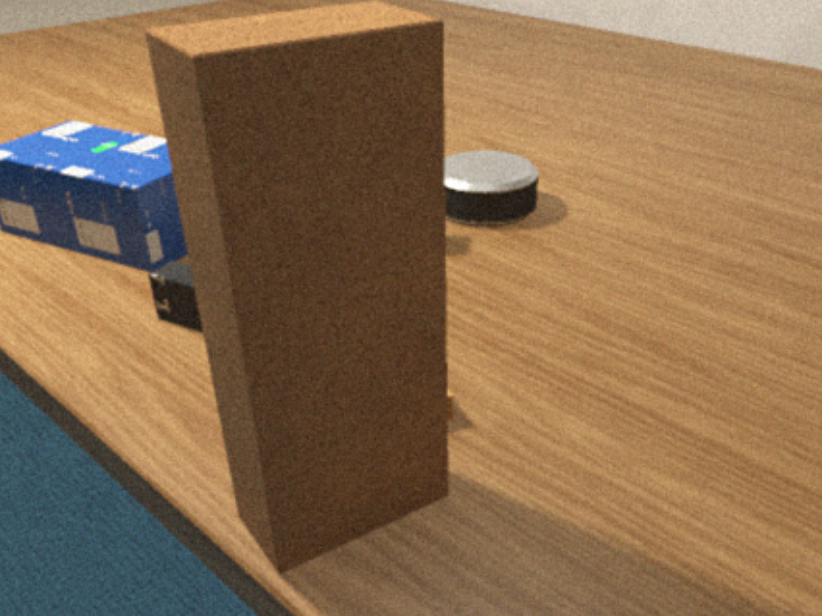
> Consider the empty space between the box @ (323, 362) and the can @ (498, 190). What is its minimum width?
0.277 m
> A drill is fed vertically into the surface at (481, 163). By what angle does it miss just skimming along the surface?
90°
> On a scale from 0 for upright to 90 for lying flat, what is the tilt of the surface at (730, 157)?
90°
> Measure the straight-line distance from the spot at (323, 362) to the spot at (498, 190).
0.359 m
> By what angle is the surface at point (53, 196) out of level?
90°
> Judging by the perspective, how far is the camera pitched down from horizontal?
29°
